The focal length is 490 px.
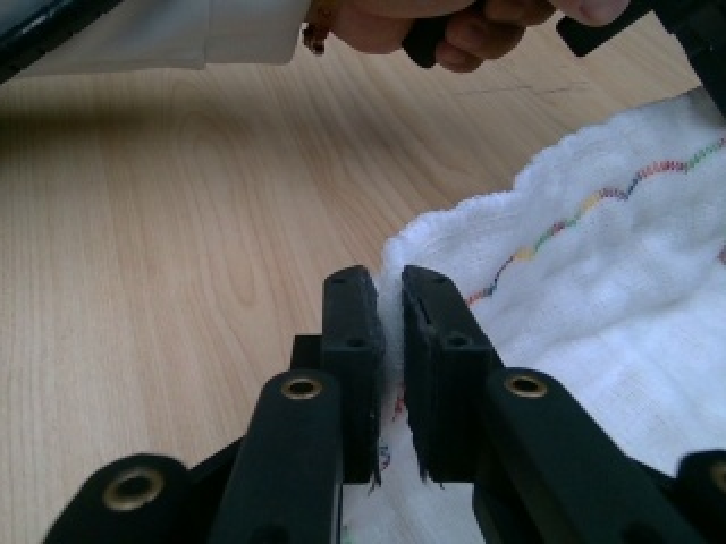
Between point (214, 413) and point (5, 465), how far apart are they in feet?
0.200

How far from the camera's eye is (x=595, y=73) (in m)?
0.362

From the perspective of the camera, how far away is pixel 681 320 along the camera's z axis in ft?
0.702

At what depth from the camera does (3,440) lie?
0.144 meters

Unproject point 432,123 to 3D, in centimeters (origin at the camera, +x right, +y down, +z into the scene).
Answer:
(4.0, -8.6, 28.6)

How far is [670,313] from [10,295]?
0.262 m

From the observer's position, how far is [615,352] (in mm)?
199

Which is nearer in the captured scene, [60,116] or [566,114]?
[60,116]

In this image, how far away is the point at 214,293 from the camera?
19.0 cm

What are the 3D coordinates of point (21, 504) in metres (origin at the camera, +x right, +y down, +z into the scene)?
(-0.097, 0.066, 0.135)

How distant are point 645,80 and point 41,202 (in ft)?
1.304

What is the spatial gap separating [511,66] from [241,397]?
0.971 ft

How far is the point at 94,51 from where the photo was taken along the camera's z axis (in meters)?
0.196

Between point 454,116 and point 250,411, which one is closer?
point 250,411

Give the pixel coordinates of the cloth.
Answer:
(638, 282)

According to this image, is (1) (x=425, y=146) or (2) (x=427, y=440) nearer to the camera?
(2) (x=427, y=440)

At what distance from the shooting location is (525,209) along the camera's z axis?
0.504 feet

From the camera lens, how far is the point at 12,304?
0.562 ft
